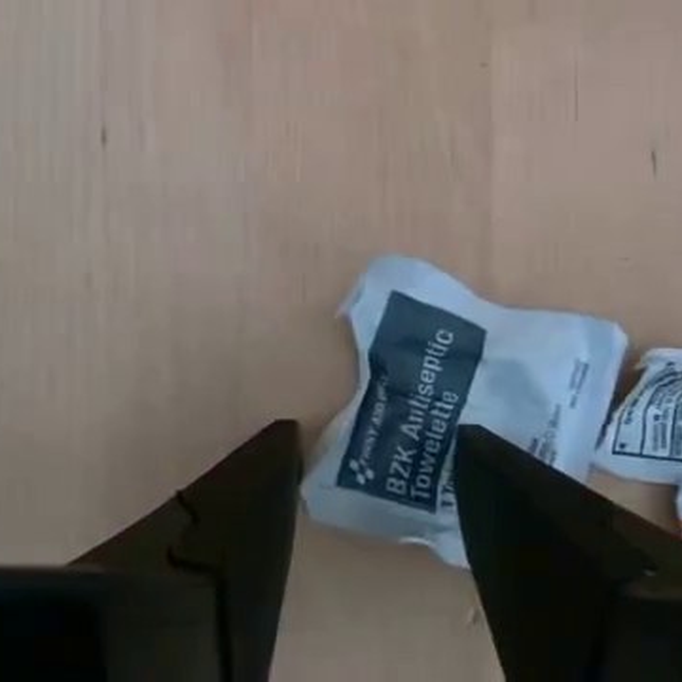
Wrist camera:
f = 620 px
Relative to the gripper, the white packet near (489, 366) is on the right.
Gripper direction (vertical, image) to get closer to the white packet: up.
